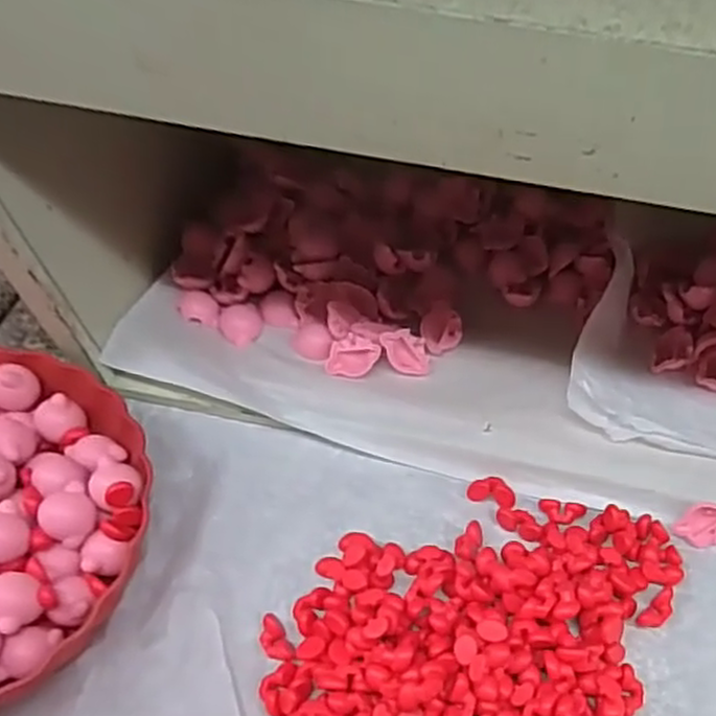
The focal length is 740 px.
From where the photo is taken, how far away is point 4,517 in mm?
449

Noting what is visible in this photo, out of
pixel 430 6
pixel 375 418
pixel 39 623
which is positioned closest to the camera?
pixel 430 6

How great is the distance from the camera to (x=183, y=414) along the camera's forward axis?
55.5 centimetres

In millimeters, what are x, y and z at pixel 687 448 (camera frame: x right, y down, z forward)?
(218, 59, 458)

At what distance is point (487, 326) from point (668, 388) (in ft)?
0.45

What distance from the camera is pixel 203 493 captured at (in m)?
0.51

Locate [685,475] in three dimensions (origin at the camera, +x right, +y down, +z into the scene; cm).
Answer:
(21.6, 7.6, 45.3)

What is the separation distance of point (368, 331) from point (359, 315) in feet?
0.06

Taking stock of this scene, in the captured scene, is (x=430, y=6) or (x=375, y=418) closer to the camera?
(x=430, y=6)

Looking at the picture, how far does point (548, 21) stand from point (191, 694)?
37.1 centimetres

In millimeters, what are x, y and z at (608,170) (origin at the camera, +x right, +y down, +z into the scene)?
(100, -70, 299)

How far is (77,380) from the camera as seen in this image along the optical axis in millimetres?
526

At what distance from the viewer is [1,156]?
0.46 metres

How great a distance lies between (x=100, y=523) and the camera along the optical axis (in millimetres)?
455

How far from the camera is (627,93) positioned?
0.28 meters

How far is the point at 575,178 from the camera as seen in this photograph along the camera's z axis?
306 mm

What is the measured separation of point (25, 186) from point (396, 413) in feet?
0.78

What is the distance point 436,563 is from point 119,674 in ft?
0.63

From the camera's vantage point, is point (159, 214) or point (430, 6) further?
point (159, 214)

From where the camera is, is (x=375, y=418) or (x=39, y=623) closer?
(x=39, y=623)

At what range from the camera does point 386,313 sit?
55.4cm

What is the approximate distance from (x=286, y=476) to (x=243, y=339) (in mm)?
109

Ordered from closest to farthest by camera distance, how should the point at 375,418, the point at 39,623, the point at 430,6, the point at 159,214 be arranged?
the point at 430,6
the point at 39,623
the point at 375,418
the point at 159,214
